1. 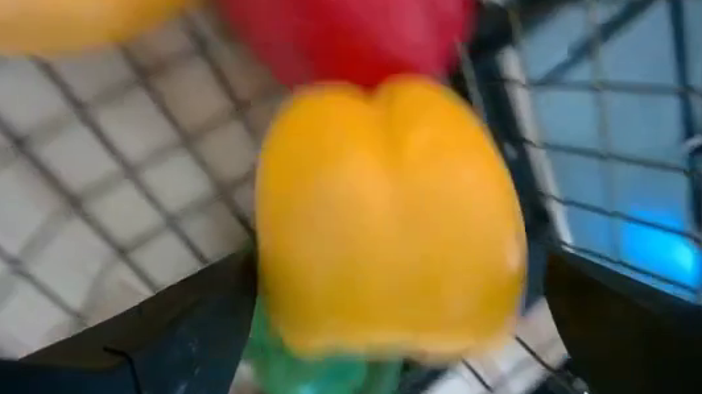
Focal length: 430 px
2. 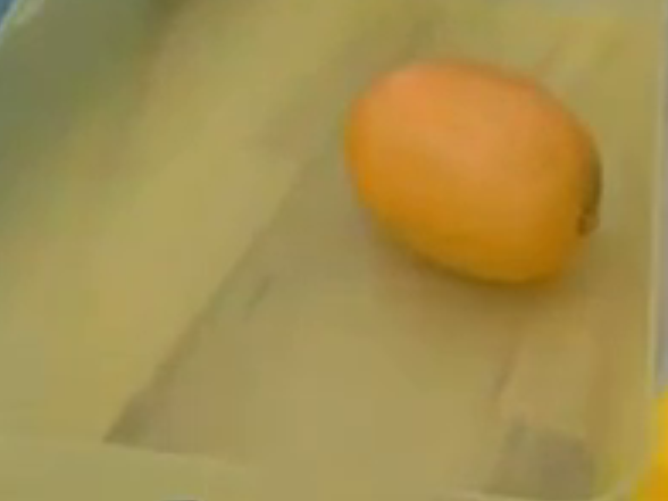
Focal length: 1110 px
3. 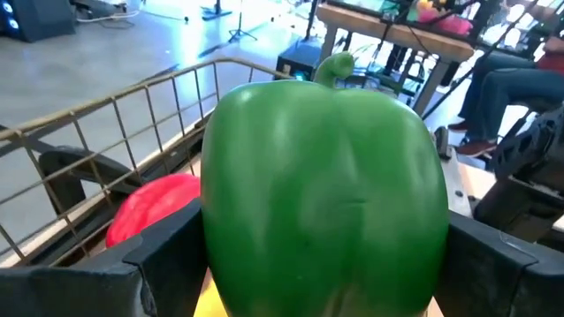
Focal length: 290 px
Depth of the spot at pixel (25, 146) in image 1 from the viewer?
16.1 cm
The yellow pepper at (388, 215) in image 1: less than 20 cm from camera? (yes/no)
Yes
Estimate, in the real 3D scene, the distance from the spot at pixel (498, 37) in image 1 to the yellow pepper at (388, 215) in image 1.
13.0 cm
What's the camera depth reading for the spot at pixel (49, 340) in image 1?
18.9 cm
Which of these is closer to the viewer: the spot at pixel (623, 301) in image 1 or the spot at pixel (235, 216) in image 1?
The spot at pixel (623, 301) in image 1
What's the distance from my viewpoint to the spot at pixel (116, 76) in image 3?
232.1 cm
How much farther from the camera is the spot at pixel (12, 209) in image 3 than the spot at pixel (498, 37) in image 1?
99.2 cm
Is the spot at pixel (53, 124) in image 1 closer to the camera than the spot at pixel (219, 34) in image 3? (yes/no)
Yes
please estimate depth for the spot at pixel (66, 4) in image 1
9.8 cm
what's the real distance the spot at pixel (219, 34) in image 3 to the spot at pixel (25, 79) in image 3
206.3 cm
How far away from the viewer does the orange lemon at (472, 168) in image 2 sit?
30.2 cm
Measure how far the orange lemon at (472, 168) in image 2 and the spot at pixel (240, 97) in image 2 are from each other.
12.3 cm
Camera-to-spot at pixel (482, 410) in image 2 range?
30.8 cm
